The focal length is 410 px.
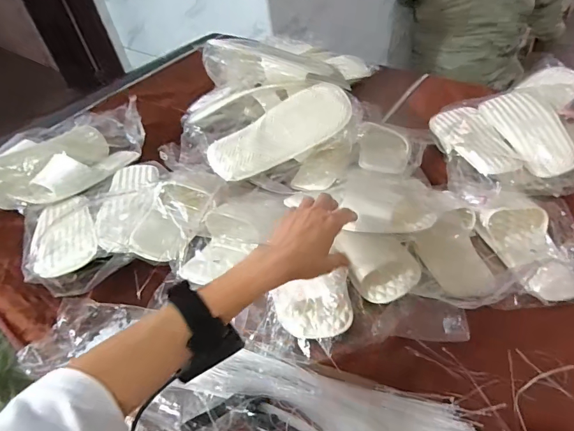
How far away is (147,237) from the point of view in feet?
2.086

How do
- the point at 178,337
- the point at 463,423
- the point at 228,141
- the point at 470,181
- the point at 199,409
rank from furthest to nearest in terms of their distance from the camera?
the point at 228,141 → the point at 470,181 → the point at 199,409 → the point at 463,423 → the point at 178,337

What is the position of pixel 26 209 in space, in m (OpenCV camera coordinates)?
(-0.446, -0.009, 0.742)

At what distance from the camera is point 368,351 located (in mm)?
484

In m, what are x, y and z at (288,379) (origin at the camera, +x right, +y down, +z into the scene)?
(0.003, 0.192, 0.463)

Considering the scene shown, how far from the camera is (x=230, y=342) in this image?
40.6 cm

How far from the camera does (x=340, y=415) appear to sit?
42.1 cm

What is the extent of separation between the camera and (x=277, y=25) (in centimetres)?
189.9

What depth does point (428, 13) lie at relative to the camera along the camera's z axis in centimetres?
251.3

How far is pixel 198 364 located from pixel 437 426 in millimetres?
261

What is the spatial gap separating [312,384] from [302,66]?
2.013ft

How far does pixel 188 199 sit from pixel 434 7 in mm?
2402

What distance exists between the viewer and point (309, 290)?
530 mm

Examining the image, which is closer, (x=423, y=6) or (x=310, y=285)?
(x=310, y=285)

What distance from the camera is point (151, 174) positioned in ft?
2.643

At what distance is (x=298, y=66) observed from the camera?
0.815 meters

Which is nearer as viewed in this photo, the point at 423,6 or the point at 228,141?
the point at 228,141

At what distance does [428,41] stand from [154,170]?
2356 mm

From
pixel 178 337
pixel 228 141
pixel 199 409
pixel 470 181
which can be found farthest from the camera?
pixel 228 141

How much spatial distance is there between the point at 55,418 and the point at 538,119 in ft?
2.557

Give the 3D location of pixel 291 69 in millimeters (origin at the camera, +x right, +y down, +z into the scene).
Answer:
(12, -281, 805)

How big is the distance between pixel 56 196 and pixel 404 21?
8.164 feet

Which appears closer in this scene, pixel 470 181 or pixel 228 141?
pixel 470 181
